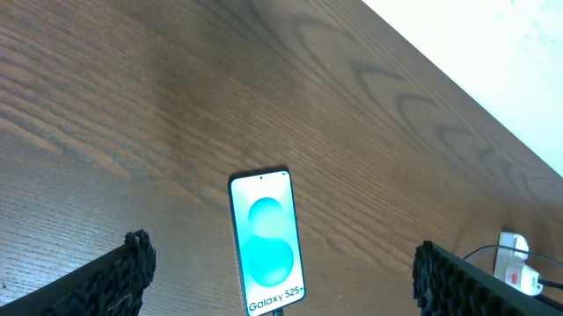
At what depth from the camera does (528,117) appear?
0.547 metres

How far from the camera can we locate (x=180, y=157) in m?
0.292

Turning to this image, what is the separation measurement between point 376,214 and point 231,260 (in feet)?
0.719

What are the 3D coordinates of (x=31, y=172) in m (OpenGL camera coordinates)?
(-0.211, -0.012, -0.237)

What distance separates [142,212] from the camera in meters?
0.274

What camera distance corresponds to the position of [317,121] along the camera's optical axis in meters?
0.372

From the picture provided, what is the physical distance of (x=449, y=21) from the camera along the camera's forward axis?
0.402 metres

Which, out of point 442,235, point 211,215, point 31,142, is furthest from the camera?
point 442,235

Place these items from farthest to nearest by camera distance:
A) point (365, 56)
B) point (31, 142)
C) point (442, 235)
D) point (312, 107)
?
point (442, 235) > point (365, 56) > point (312, 107) > point (31, 142)

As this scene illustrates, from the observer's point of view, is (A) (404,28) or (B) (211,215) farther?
(A) (404,28)

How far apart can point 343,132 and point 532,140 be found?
20.11 inches

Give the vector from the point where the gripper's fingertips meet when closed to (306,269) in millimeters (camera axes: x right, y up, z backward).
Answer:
(29, -105, -260)

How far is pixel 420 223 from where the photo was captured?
456mm

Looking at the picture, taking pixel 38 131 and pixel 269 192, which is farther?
pixel 269 192

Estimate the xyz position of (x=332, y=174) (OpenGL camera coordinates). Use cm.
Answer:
(6.5, -2.1, -38.0)

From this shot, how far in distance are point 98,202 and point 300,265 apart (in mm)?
224

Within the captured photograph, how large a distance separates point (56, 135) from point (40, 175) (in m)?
0.036

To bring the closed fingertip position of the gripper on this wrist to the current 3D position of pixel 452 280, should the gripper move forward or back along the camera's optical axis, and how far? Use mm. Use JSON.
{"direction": "back", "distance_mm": 17}

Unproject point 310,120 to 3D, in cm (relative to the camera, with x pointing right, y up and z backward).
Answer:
(3.3, 4.8, -36.7)

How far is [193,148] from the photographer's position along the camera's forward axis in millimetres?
299

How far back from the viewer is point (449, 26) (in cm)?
41.1

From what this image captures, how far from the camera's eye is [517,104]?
1.710 ft

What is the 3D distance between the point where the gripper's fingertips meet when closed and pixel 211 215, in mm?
224

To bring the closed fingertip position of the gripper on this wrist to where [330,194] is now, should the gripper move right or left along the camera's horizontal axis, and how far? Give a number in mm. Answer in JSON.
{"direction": "right", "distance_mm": 62}

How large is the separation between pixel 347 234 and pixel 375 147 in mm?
133

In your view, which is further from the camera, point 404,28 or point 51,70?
point 404,28

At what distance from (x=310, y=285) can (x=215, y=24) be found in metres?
0.330
